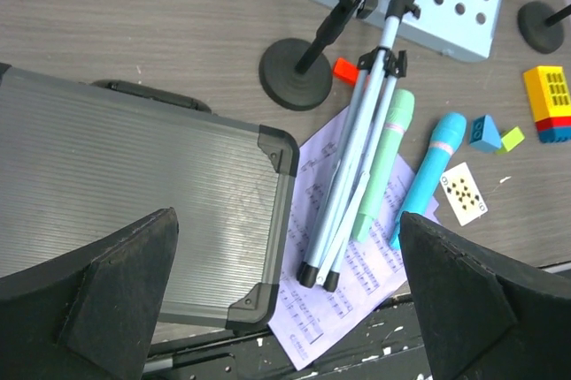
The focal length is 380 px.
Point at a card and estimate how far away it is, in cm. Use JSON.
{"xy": [457, 180], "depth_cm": 61.8}
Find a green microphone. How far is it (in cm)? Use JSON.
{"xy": [402, 103], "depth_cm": 56.0}
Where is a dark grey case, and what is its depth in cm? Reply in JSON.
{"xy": [57, 156], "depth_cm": 34.0}
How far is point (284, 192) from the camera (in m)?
0.40
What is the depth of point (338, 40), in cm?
60.0
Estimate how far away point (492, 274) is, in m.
0.08
